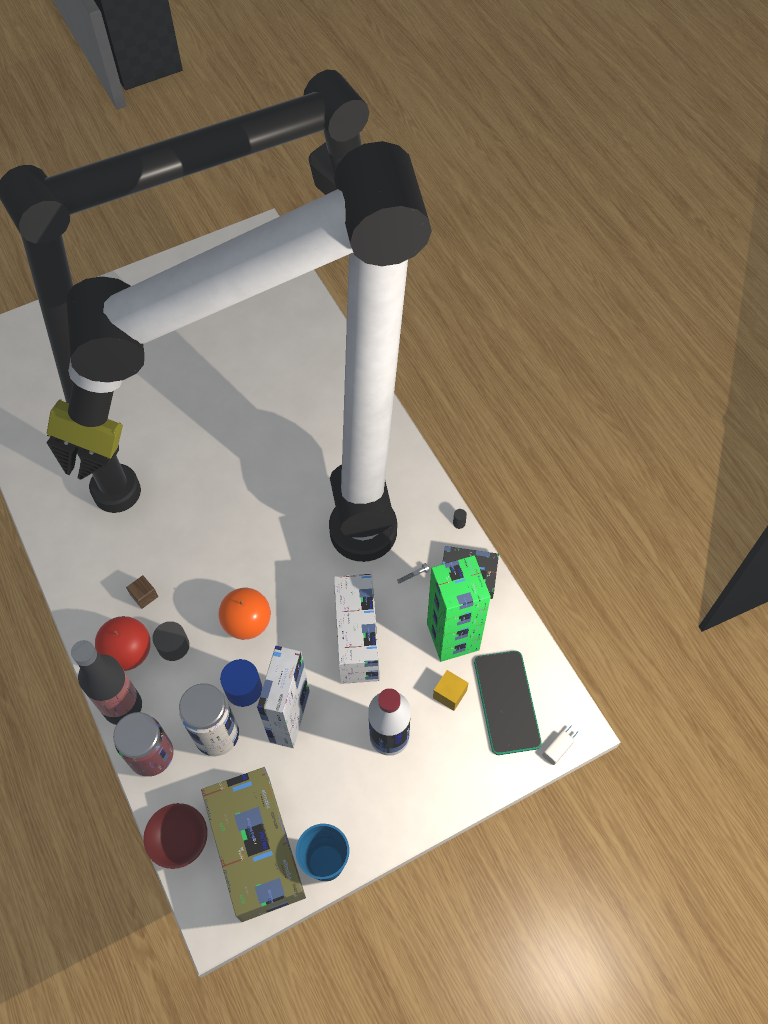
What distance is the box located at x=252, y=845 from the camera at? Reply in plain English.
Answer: It's about 1.41m away.
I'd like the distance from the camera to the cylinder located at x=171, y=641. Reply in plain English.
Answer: That's 1.58m.
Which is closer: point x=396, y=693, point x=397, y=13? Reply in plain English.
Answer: Point x=396, y=693 is nearer the lens.
